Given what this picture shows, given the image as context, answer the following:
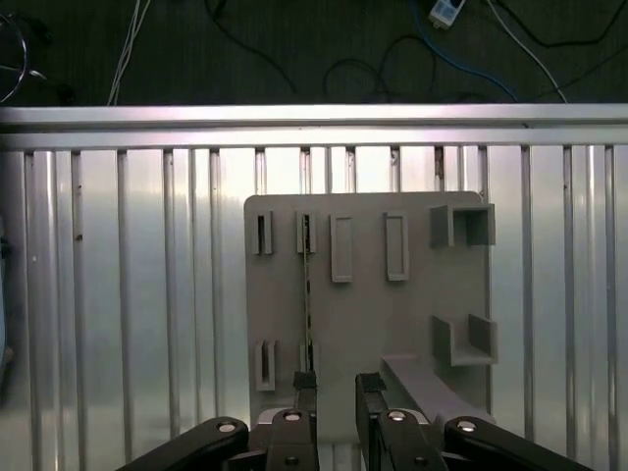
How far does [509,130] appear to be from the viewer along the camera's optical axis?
0.347 meters

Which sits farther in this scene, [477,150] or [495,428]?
[477,150]

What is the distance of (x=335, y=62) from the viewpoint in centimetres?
115.7

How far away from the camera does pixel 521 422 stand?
347mm

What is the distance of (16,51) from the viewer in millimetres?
1117

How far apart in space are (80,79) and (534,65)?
1.374 metres

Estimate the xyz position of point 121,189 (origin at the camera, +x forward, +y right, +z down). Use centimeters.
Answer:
(33.8, -16.9, -4.4)

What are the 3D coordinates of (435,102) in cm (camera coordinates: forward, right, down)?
(117.0, 36.7, -41.7)

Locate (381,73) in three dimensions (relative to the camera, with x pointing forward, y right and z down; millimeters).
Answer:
(1162, 203, -503)

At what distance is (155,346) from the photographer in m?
0.336

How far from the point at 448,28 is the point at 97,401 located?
50.97 inches

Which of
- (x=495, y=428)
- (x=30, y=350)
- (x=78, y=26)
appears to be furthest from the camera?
(x=78, y=26)

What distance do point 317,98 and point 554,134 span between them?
894 mm

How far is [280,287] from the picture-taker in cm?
33.2

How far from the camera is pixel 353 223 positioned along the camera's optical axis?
33.3 centimetres

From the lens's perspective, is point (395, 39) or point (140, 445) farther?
point (395, 39)

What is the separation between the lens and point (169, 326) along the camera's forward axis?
337 mm

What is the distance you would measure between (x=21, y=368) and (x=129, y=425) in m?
0.104

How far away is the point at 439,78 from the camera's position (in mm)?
1170

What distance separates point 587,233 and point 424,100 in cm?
92.1

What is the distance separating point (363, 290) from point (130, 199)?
0.216m

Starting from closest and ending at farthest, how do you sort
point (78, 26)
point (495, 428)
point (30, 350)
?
point (495, 428)
point (30, 350)
point (78, 26)

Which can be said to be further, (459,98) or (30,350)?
(459,98)
